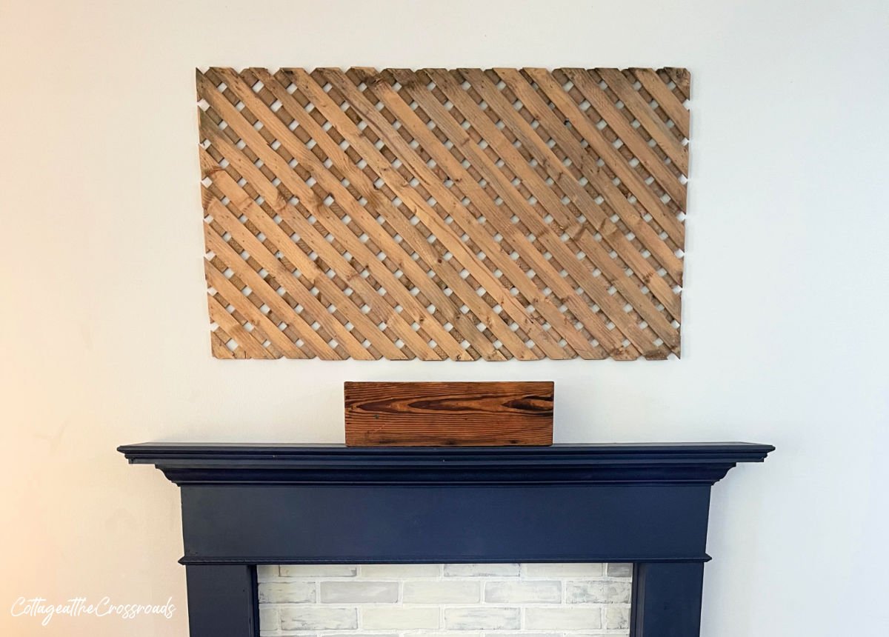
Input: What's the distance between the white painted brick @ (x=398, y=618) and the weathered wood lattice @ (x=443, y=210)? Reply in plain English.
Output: That's roughly 1.07 m.
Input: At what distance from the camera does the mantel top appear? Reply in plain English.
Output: Estimated at 1.36 m.
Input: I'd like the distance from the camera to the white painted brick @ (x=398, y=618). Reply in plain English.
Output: Approximately 1.53 m.
